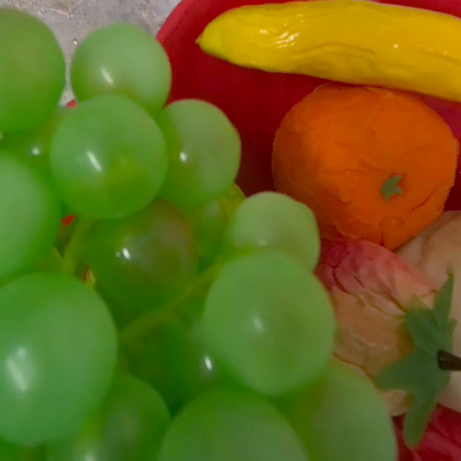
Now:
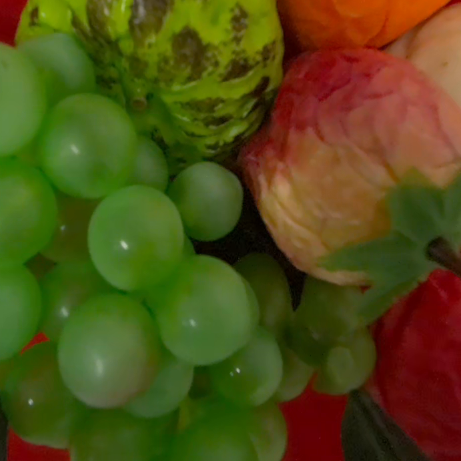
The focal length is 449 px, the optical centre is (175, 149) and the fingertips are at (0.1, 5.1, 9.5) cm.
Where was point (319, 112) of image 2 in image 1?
[337, 275]
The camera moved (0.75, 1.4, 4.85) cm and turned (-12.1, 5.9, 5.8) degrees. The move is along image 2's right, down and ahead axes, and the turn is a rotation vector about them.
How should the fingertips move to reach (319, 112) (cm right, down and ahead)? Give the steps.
Match in image 1: (337, 275)
Lens distortion: small, but non-square pixels can throw off triangulation
Depth ≈ 9.9 cm
Right of the camera = (x − centre x) × depth / focal length = (319 − 175) × 9.9 / 449 = 3.2 cm
Down from the camera = (y − centre y) × depth / focal length = (112 − 149) × 9.9 / 449 = -0.8 cm
From the fingertips = (right, down, depth) − fingertips = (3.2, -0.8, 9.9) − (0.1, 5.1, 9.5) = (3.1, -5.9, 0.4) cm
If I closed now, would that point be between the fingertips? no
